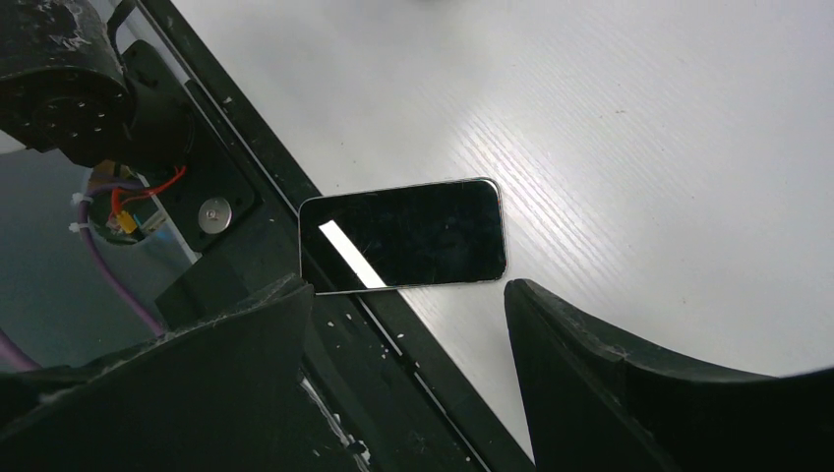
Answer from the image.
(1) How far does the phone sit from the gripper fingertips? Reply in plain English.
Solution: The straight-line distance between the gripper tips and the phone is 0.150m.
